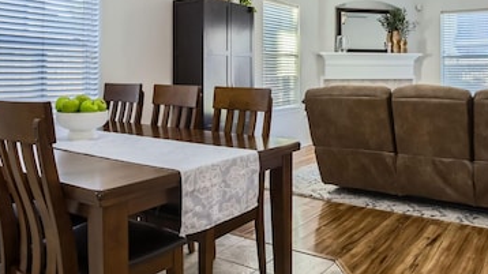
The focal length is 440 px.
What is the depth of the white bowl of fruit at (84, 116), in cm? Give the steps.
Opposite edges: (55, 116), (109, 116)
True size: about 26.6 cm
Size in the image = 109 - 55 = 54 px
Depth = focal length * true size / size in the image = 440 * 26.6 / 54 = 216.7 cm
